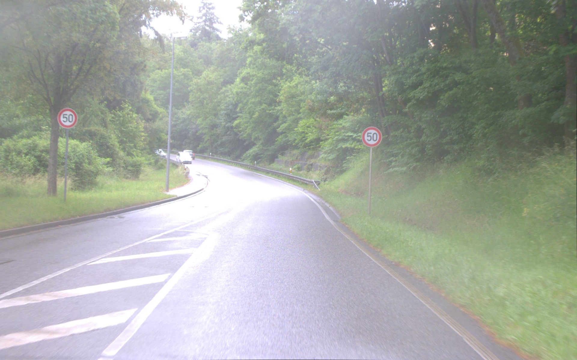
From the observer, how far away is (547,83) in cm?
3217

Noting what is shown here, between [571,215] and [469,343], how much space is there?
37.9 ft

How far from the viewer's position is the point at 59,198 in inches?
1261

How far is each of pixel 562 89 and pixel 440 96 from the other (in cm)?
1174

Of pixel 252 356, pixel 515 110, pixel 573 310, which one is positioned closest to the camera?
pixel 252 356

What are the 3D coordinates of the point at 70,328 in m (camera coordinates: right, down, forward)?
(-1.98, 1.38, 9.41)

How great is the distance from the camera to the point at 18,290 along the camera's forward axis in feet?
41.1

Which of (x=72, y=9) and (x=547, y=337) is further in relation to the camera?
(x=72, y=9)

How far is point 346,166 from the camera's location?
73.2m

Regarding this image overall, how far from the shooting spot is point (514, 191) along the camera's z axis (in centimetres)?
2800

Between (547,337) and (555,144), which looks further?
(555,144)

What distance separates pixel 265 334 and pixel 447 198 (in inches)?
1079

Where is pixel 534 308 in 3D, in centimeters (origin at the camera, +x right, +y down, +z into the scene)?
(235, 125, 977)

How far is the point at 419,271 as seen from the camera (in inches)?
596

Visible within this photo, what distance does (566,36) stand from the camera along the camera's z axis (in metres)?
26.9

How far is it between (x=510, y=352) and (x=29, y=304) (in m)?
5.24

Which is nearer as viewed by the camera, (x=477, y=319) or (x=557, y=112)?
(x=477, y=319)

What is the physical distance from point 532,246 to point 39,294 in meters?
10.7

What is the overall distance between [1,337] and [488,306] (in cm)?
483

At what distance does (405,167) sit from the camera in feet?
175

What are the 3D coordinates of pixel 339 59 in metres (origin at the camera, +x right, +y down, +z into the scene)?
(2.74, -6.03, 53.19)

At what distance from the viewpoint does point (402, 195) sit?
46.4 metres

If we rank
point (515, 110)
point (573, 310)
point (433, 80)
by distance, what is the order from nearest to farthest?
1. point (573, 310)
2. point (515, 110)
3. point (433, 80)
